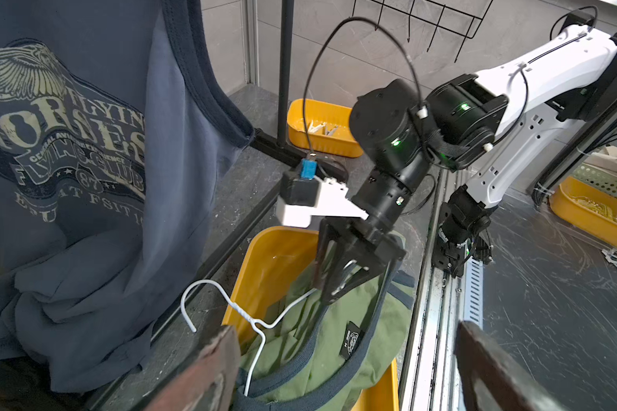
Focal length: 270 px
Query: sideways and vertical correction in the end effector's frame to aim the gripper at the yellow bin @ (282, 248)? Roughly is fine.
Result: 0.12 m to the left; 0.23 m down.
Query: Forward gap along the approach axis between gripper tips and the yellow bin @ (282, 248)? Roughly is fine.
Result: 0.35 m.
